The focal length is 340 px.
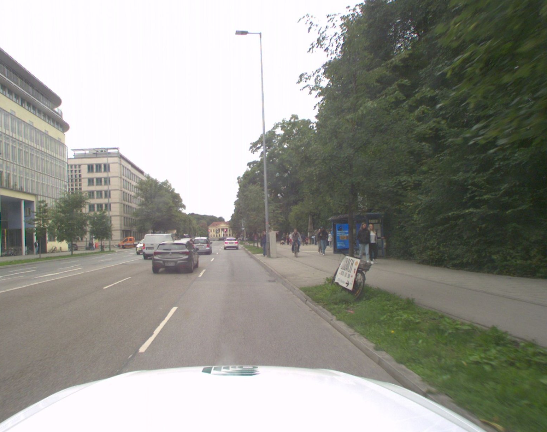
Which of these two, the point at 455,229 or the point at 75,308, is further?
the point at 455,229

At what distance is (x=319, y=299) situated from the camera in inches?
312

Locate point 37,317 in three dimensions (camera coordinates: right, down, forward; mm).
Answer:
(-4574, 1942, 5959)

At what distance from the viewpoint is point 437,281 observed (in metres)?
9.27

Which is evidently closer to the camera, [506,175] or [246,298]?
[246,298]

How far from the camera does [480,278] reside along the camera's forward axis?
9.81 m

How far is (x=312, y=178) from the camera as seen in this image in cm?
818

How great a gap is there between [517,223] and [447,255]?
3482mm

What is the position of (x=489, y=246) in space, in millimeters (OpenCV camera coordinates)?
(6426, 949, 11441)

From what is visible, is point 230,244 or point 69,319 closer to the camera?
point 69,319

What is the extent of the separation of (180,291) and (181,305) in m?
2.12

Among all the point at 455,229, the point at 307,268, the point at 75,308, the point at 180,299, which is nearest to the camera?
the point at 75,308

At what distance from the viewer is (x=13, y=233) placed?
4204 centimetres

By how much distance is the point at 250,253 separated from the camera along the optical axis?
1198 inches

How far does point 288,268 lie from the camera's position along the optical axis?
14712 millimetres

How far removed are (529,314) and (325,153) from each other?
14.4ft

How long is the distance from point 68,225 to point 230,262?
897 inches

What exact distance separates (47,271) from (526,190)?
19.3 meters

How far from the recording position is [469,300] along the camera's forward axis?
695cm

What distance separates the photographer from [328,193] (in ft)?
28.3

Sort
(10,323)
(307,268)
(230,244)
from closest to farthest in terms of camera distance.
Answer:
(10,323)
(307,268)
(230,244)

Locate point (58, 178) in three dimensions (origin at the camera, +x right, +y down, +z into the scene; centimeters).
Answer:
(-3222, -561, 4735)

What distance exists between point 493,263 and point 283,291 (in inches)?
261
